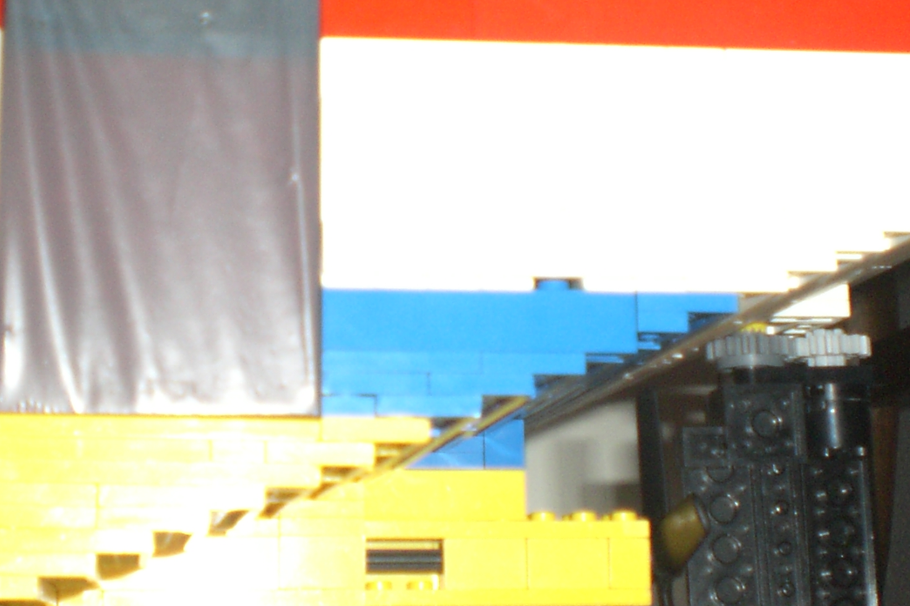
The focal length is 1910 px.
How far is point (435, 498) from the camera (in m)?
0.37
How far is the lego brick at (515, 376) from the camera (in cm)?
29.1
